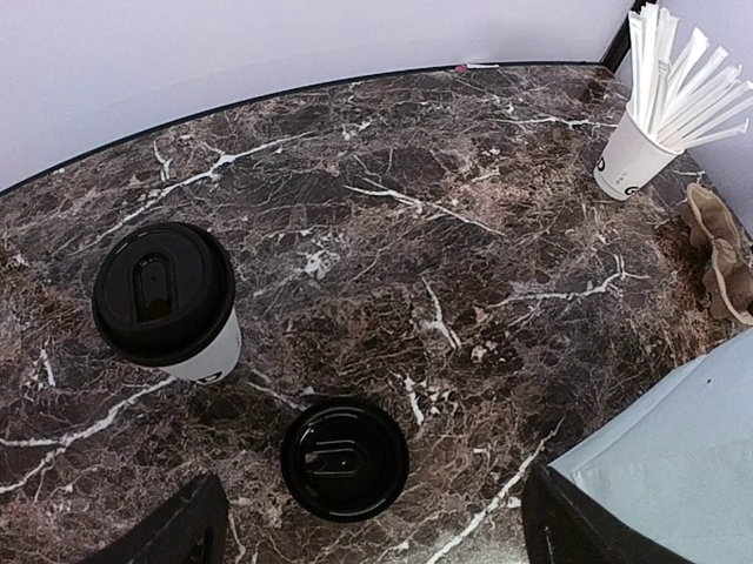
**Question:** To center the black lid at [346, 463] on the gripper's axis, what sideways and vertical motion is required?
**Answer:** Move the gripper 1.8 cm to the left and 14.2 cm down.

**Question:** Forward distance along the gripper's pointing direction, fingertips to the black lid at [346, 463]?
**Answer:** 13.3 cm along the approach axis.

